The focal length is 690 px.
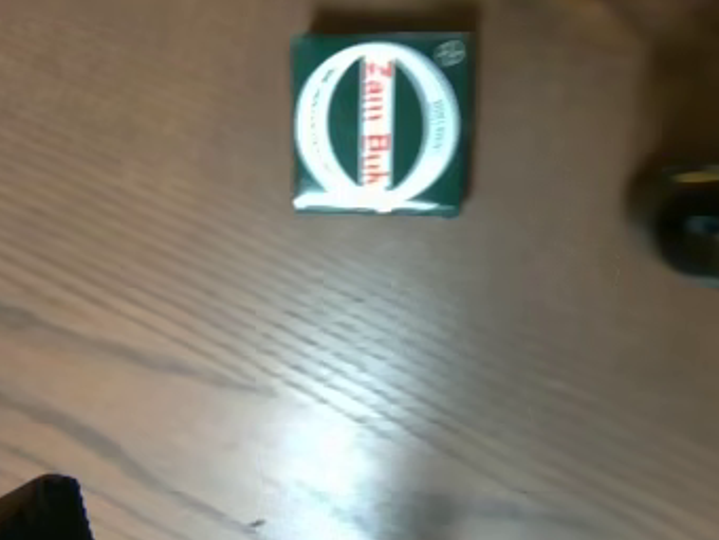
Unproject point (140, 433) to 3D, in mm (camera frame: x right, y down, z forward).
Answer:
(-97, 72, 311)

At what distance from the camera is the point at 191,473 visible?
1.021 feet

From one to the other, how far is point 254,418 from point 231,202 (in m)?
0.093

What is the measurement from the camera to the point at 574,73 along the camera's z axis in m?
0.250

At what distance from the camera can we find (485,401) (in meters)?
0.282

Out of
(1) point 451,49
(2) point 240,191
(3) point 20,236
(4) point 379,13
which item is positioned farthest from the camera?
(3) point 20,236

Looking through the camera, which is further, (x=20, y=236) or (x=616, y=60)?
(x=20, y=236)

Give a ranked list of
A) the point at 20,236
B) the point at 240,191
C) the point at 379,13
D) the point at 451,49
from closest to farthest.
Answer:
1. the point at 451,49
2. the point at 379,13
3. the point at 240,191
4. the point at 20,236

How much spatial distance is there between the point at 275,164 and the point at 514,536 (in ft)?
0.612

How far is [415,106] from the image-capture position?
9.37 inches

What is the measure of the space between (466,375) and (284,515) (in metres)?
0.105

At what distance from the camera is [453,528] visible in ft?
0.971

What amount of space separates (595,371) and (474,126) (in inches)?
4.29

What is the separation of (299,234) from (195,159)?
51mm

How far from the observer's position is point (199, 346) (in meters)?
0.297

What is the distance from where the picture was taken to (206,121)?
277mm

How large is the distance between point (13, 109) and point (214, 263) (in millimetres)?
104

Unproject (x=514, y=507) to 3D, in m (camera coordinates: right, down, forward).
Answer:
(0.066, 0.101, 0.290)

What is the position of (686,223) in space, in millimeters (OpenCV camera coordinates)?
(96, -14, 197)

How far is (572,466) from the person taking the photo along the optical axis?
11.09 inches

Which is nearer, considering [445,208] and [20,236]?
[445,208]

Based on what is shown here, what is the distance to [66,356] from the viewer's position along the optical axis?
30.9 cm

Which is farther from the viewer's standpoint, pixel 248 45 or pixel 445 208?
pixel 248 45
